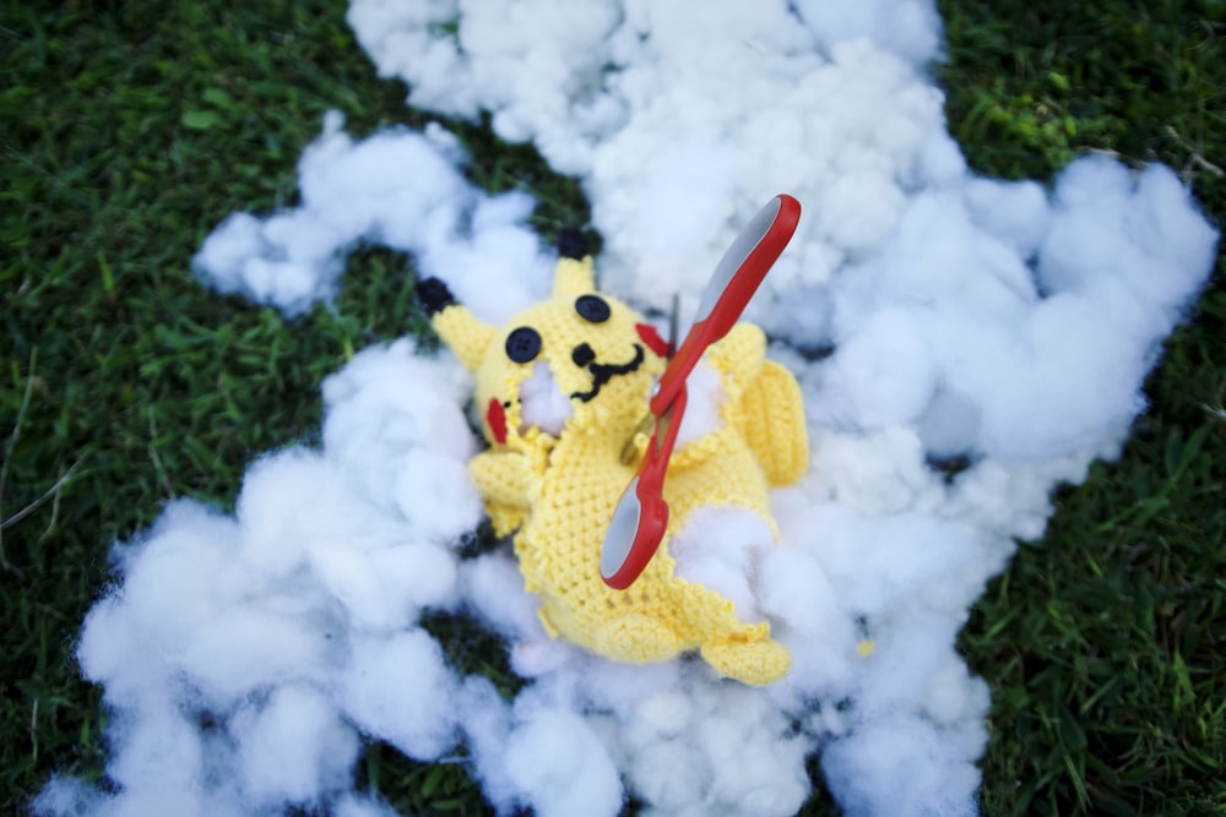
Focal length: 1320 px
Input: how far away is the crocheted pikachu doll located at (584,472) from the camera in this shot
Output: 25.2in from the camera.
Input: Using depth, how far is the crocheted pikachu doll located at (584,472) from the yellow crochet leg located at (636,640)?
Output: Looks like 3.3in.
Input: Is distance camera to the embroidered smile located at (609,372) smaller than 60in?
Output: Yes
